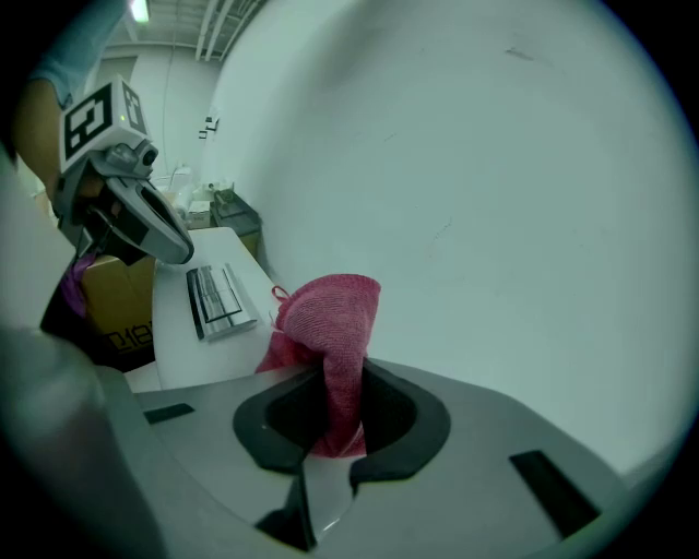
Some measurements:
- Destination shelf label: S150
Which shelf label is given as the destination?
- The destination shelf label is S150.
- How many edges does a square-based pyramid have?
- A square-based pyramid has eight edges.
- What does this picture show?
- A gripper with dark fingers holds a reddish-pink cloth near a white wall, with a white table and another hand-held device behind it.
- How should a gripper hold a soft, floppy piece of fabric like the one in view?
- Pinch a fold of it firmly between the fingers so that it doesn't slip out.
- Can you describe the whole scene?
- Seen through a wide, round lens, a gripper holds a reddish-pink cloth in front of a large white wall. To the left are a white table with a flat item on it, a cardboard box, and a person's arm by a grey device topped with a black-and-white marker. Pipes and a light can be seen near the ceiling.
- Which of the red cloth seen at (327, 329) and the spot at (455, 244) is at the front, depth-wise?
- The red cloth seen at (327, 329)
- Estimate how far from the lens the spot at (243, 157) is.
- ~0.43 m
